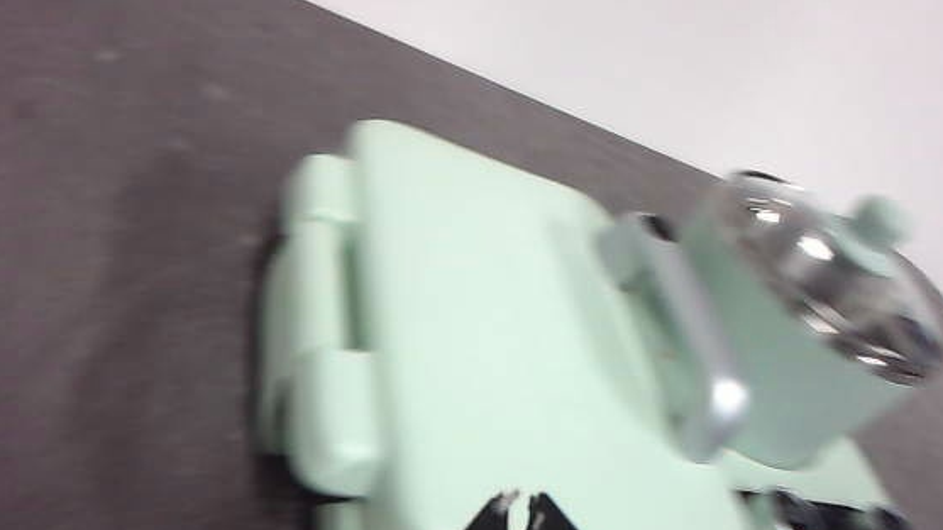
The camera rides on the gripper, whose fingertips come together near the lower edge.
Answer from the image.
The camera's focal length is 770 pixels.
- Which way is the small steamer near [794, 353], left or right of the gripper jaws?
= right
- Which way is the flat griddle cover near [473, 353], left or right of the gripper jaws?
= left
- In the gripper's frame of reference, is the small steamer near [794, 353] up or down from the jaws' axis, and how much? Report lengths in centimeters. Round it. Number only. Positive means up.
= -7
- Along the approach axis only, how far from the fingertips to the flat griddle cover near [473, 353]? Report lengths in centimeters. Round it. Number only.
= 18
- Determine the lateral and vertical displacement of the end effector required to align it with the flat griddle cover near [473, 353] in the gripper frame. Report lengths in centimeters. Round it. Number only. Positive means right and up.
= (-2, -4)
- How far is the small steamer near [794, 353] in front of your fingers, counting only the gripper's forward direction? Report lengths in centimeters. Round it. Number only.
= 25
